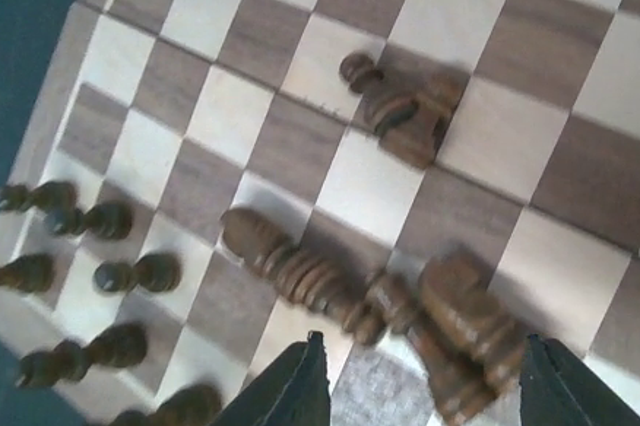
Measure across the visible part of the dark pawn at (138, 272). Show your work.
True size ≈ 2.8 cm
Endpoints: (95, 272), (180, 272)
Apparent size = 180 - 95 = 85 px
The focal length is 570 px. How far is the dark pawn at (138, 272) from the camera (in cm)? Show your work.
Depth = focal length × true size / apparent size = 570 × 2.8 / 85 = 18.8 cm
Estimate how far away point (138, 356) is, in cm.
20.5
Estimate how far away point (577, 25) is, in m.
0.16
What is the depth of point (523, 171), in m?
0.16
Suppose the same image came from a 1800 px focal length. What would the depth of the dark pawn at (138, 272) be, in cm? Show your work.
Depth = focal length × true size / apparent size = 1800 × 2.8 / 85 = 59.3 cm
